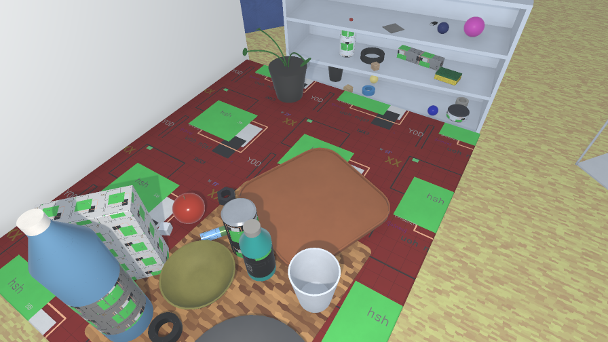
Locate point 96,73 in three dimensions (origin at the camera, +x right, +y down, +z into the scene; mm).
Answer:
(-486, -228, 845)

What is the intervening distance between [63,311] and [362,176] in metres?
0.67

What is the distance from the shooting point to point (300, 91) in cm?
109.1

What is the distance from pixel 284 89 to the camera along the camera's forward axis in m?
1.06

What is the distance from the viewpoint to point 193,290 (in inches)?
27.24

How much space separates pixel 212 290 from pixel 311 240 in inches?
8.67

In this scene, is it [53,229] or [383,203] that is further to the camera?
[383,203]

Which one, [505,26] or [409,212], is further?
[505,26]

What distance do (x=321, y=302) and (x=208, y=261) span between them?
25.6 centimetres

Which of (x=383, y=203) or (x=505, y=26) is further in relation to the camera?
(x=505, y=26)

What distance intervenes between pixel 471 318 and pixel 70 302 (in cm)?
123.2

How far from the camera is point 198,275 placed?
71.4cm

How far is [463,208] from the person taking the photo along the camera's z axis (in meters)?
1.59

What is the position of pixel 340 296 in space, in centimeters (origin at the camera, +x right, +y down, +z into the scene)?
(6.8, 23.6, 67.9)

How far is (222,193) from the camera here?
33.23 inches

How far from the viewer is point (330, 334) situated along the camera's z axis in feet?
2.08

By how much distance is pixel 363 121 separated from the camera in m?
1.03
